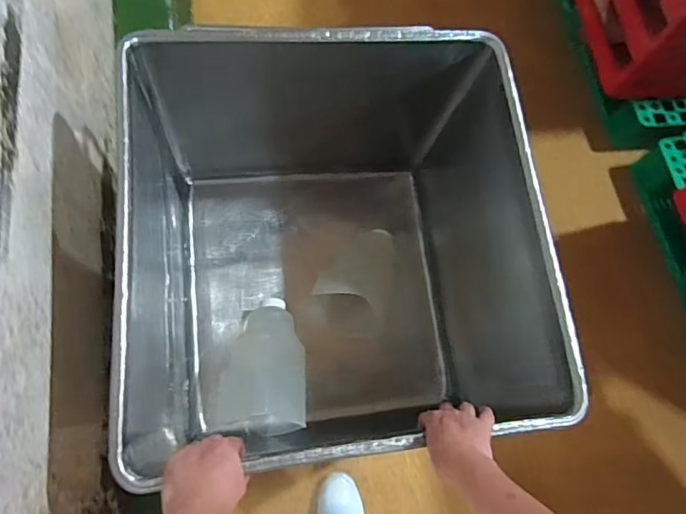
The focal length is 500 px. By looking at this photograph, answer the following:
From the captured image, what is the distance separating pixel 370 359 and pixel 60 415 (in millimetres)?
636

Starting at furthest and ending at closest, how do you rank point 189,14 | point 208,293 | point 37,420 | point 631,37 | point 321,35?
point 189,14
point 631,37
point 208,293
point 321,35
point 37,420

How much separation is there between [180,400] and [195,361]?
9.5cm

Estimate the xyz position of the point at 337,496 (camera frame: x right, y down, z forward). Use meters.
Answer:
(-0.014, 0.580, 1.210)

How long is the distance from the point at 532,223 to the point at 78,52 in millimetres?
973

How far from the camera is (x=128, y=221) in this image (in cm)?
69.6

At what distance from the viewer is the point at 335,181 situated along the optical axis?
4.033 feet

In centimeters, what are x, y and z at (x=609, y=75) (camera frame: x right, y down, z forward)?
(83.6, -56.8, 156.7)

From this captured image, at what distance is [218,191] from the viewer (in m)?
1.235

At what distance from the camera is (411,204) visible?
1275 millimetres

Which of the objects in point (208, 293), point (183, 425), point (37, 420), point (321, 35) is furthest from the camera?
point (208, 293)

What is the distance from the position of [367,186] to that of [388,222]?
10.2cm

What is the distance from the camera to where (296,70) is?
140.5 centimetres

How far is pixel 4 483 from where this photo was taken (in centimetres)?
59.5

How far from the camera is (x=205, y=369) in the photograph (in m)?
1.128

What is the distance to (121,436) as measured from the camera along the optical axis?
2.035ft

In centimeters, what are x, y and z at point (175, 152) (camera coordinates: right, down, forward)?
(-37.3, -23.3, 111.3)

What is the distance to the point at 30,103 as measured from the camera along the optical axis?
79.3cm

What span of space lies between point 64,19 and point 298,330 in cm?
80.4

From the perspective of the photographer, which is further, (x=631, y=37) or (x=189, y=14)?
(x=189, y=14)

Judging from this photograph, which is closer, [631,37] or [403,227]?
[403,227]

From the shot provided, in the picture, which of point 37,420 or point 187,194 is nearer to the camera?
point 37,420

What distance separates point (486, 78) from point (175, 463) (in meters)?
0.782
